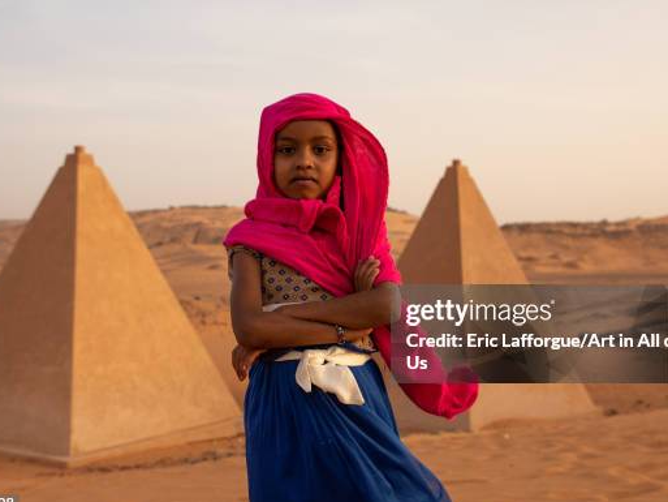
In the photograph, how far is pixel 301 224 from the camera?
6.43 feet

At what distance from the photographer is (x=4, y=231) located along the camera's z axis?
75.9 metres

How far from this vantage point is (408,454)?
1.94 meters

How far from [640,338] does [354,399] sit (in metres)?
1.66

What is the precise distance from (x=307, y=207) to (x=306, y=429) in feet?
1.68

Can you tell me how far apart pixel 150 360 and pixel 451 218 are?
3465 mm

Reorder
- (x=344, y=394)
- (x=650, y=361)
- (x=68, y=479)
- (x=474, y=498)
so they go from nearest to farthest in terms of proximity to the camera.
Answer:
(x=344, y=394), (x=650, y=361), (x=474, y=498), (x=68, y=479)

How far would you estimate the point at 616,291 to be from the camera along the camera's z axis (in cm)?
341

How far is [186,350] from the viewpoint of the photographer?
847cm

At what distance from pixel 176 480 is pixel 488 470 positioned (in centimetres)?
231

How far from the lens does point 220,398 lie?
8.65 m

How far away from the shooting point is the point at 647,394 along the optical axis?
41.0 feet

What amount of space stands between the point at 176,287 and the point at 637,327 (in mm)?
29742

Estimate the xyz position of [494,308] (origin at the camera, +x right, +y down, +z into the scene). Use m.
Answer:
(0.51, 0.18, 2.62)

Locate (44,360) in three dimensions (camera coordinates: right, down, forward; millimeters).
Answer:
(-2705, 1024, 7643)

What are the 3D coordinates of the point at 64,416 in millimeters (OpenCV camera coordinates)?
(-2472, 1517, 7502)

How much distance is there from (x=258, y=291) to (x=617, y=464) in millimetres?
4708

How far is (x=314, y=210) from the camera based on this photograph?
1.95 meters

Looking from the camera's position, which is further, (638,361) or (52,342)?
(52,342)

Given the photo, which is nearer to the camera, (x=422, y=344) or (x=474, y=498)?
(x=422, y=344)

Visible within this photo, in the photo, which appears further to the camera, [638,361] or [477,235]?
[477,235]

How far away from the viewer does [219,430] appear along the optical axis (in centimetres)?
837

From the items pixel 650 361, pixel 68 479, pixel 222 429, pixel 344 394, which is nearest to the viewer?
pixel 344 394
